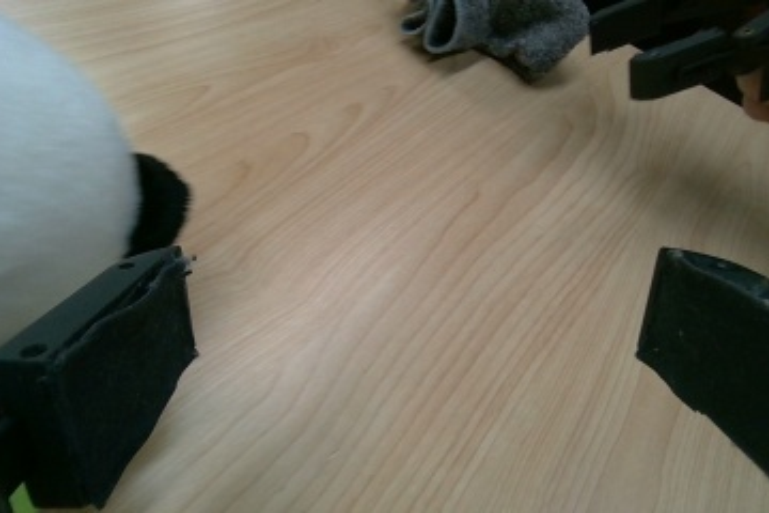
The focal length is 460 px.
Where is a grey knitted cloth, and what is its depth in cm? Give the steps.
Location: (526, 33)
Edge pixels: (421, 40), (579, 40)
Span in pixels = 579 - 421 = 158 px
Actual span ~ 12.0 cm
Depth = focal length * actual span / span in pixels = 460 * 12.0 / 158 = 34.9 cm
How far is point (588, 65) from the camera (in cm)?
41.3
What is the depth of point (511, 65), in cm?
37.9
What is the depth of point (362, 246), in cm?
22.4
